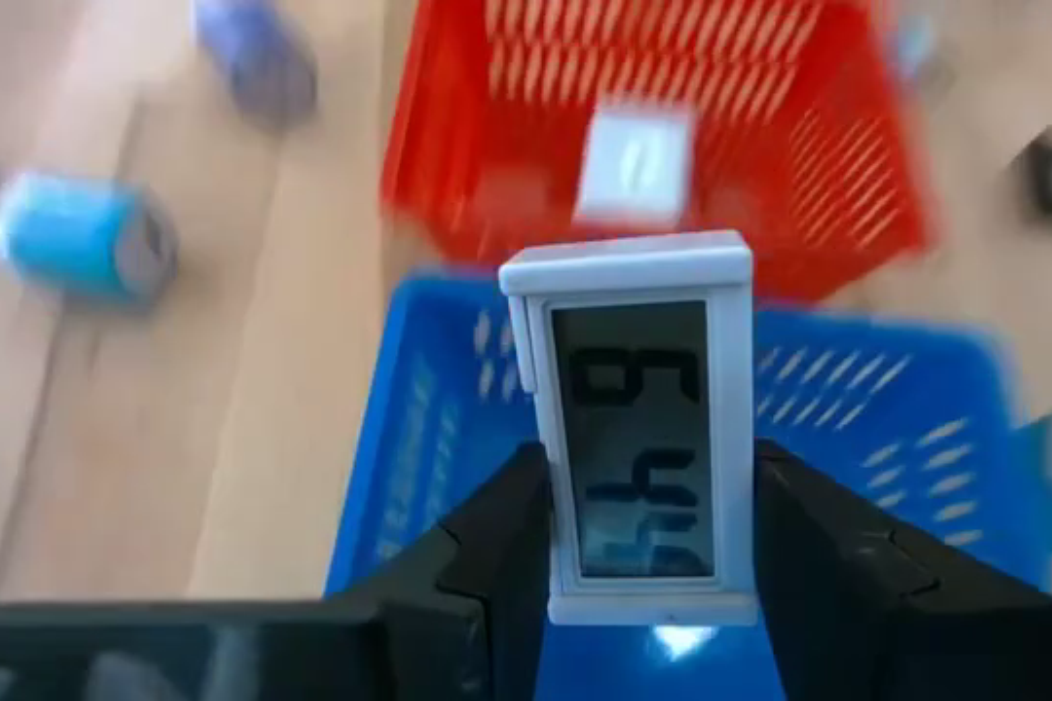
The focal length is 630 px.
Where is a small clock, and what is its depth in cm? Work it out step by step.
Location: (628, 304)
Endpoints: (541, 431), (751, 428)
Apparent span = sqrt((751 - 541)^2 + (431 - 428)^2) = 210 px
Real span: about 3.2 cm
Distance = focal length * real span / apparent span = 630 * 3.2 / 210 = 9.6 cm
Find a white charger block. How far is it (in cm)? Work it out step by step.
Location: (639, 137)
Endpoints: (584, 160), (691, 170)
Apparent span = sqrt((691 - 584)^2 + (170 - 160)^2) = 107 px
Real span: about 3.5 cm
Distance = focal length * real span / apparent span = 630 * 3.5 / 107 = 20.6 cm
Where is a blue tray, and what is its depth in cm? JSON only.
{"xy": [879, 392], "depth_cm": 18.0}
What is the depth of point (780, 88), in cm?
24.5
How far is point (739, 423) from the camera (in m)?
0.094
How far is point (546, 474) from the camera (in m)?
0.090
